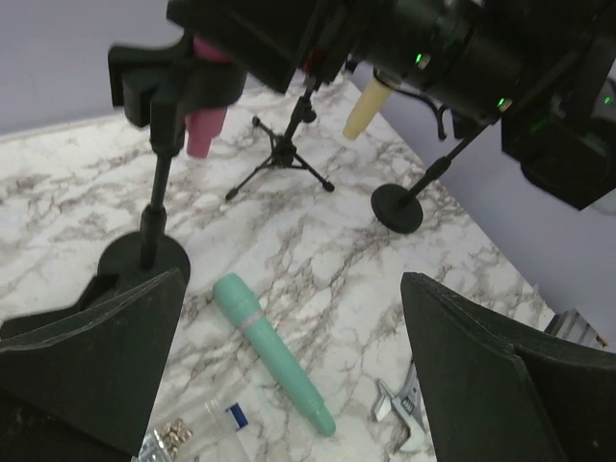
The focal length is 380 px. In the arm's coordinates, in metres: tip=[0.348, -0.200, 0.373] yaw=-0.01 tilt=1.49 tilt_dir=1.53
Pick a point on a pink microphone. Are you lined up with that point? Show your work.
Pink microphone: pixel (204, 124)
Spot straight below the gripper: (185, 421)
Error right in the image ≈ -0.050 m, ignoring height (the point only appears right of the landing spot because of the viewpoint)
Error up in the image ≈ 0.167 m
Image right, in the arm's axes = (cos(yaw), sin(yaw)) = (cos(-0.01), sin(-0.01)) = (1.000, -0.010)
Image up, in the arm's axes = (-sin(yaw), cos(yaw)) = (0.010, 1.000)
Move = error right × image right + error up × image up = -0.050 × (1.000, -0.010) + 0.167 × (0.010, 1.000) = (-0.048, 0.168) m
New position = tip + move = (0.348, -0.200) + (-0.048, 0.168) = (0.300, -0.032) m
Distance to move = √((-0.048)² + 0.168²) = 0.175 m
Lined up (within 0.02 m)? 0.175 ≥ 0.02, so no
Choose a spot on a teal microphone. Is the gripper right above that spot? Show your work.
Teal microphone: pixel (236, 298)
Spot straight below the gripper: (185, 421)
Error right in the image ≈ 0.033 m
Error up in the image ≈ 0.135 m
Image right, in the arm's axes = (cos(yaw), sin(yaw)) = (cos(-0.01), sin(-0.01)) = (1.000, -0.010)
Image up, in the arm's axes = (-sin(yaw), cos(yaw)) = (0.010, 1.000)
Move = error right × image right + error up × image up = 0.033 × (1.000, -0.010) + 0.135 × (0.010, 1.000) = (0.034, 0.135) m
New position = tip + move = (0.348, -0.200) + (0.034, 0.135) = (0.382, -0.065) m
Distance to move = √(0.034² + 0.135²) = 0.139 m
Lined up (within 0.02 m)? 0.139 ≥ 0.02, so no
